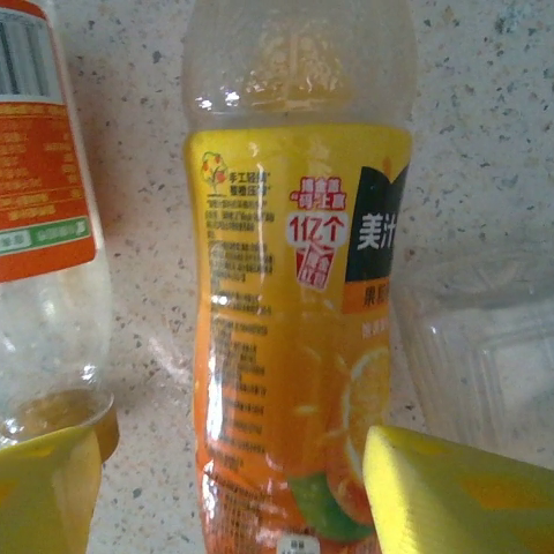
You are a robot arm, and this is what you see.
Operator: To get the orange-labelled bottle at (4,173) more centred, should the arm rotate the camera a bit left?
Robot: Yes
Operator: If y counts upward from the bottom of the image, does max(y of the yellow-orange juice bottle at (292,346), y of the orange-labelled bottle at (4,173)) equal the y of the yellow-orange juice bottle at (292,346)?
Robot: No
Operator: If the image is split into two equal columns numbered 0 and 1 from the right, which holds the orange-labelled bottle at (4,173), column 0 or column 1?
Robot: Column 1
